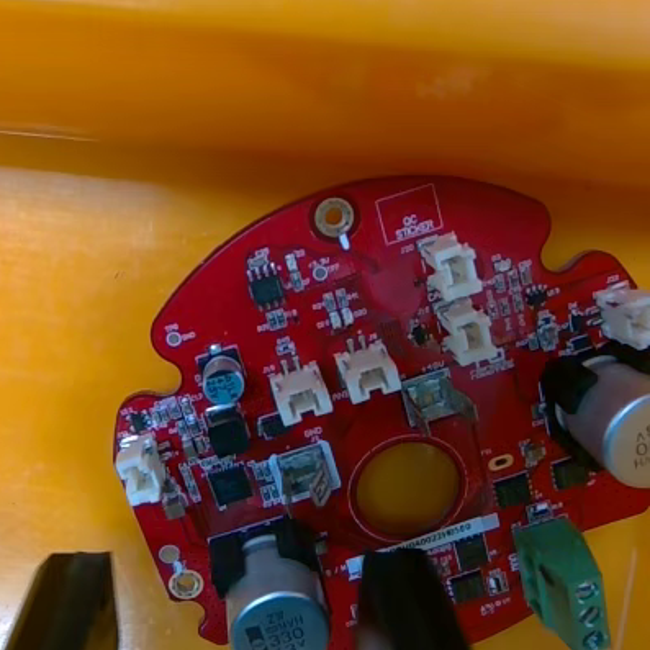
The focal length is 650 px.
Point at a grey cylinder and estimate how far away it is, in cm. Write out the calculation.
Location: (277, 616)
Edges: (228, 610), (324, 601)
Apparent size = √((324 − 228)² + (610 − 601)²) = 96 px
Physical size ≈ 1.5 cm
Distance from the camera = focal length × physical size ÷ apparent size = 650 × 1.5 ÷ 96 = 10.2 cm
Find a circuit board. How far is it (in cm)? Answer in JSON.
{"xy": [339, 328], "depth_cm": 10.4}
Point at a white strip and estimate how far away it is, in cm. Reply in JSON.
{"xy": [437, 539], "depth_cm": 11.5}
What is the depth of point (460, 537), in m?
0.115
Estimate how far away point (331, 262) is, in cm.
10.2
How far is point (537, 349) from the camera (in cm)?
10.8
